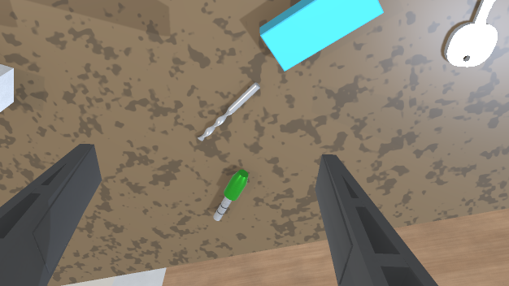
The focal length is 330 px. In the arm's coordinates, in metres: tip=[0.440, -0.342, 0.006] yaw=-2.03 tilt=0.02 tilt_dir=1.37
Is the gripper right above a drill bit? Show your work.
Drill bit: pixel (232, 109)
Spot straight below the gripper: (227, 62)
Offset right in the picture: about 0.004 m
Offset up in the picture: about -0.031 m
Picture right, in the arm's axes = (cos(yaw), sin(yaw)) = (cos(-2.03), sin(-2.03)) = (-0.443, -0.896)
Picture up, in the arm's axes = (-sin(yaw), cos(yaw)) = (0.896, -0.443)
Move = offset right * picture right + offset up * picture up = 0.004 * (-0.443, -0.896) + (-0.031) * (0.896, -0.443) = (-0.030, 0.010) m
Target = tip + move = (0.440, -0.342) + (-0.030, 0.010) = (0.410, -0.332) m
Distance to move = sqrt((-0.030)^2 + 0.010^2) = 0.032 m
Lined up (within 0.02 m)? 0.032 >= 0.02, so no
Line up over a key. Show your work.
Key: pixel (473, 36)
Spot straight below the gripper: (227, 62)
Offset right in the picture: about 0.144 m
Offset up in the picture: about 0.025 m
Picture right, in the arm's axes = (cos(yaw), sin(yaw)) = (cos(-2.03), sin(-2.03)) = (-0.443, -0.896)
Picture up, in the arm's axes = (-sin(yaw), cos(yaw)) = (0.896, -0.443)
Move = offset right * picture right + offset up * picture up = 0.144 * (-0.443, -0.896) + 0.025 * (0.896, -0.443) = (-0.041, -0.140) m
Target = tip + move = (0.440, -0.342) + (-0.041, -0.140) = (0.399, -0.482) m
Distance to move = sqrt((-0.041)^2 + (-0.140)^2) = 0.146 m
Lined up before the move (within 0.02 m)? 0.146 >= 0.02, so no
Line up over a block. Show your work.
Block: pixel (321, 18)
Spot straight below the gripper: (227, 62)
Offset right in the picture: about 0.052 m
Offset up in the picture: about 0.036 m
Picture right, in the arm's axes = (cos(yaw), sin(yaw)) = (cos(-2.03), sin(-2.03)) = (-0.443, -0.896)
Picture up, in the arm's axes = (-sin(yaw), cos(yaw)) = (0.896, -0.443)
Move = offset right * picture right + offset up * picture up = 0.052 * (-0.443, -0.896) + 0.036 * (0.896, -0.443) = (0.009, -0.063) m
Target = tip + move = (0.440, -0.342) + (0.009, -0.063) = (0.449, -0.405) m
Distance to move = sqrt(0.009^2 + (-0.063)^2) = 0.064 m
Lined up before the move (within 0.02 m)? 0.064 >= 0.02, so no
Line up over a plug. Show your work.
Plug: pixel (232, 192)
Spot straight below the gripper: (227, 62)
Offset right in the picture: about 0.007 m
Offset up in the picture: about -0.099 m
Picture right, in the arm's axes = (cos(yaw), sin(yaw)) = (cos(-2.03), sin(-2.03)) = (-0.443, -0.896)
Picture up, in the arm's axes = (-sin(yaw), cos(yaw)) = (0.896, -0.443)
Move = offset right * picture right + offset up * picture up = 0.007 * (-0.443, -0.896) + (-0.099) * (0.896, -0.443) = (-0.092, 0.038) m
Target = tip + move = (0.440, -0.342) + (-0.092, 0.038) = (0.348, -0.304) m
Distance to move = sqrt((-0.092)^2 + 0.038^2) = 0.100 m
Lined up before the move (within 0.02 m)? 0.100 >= 0.02, so no
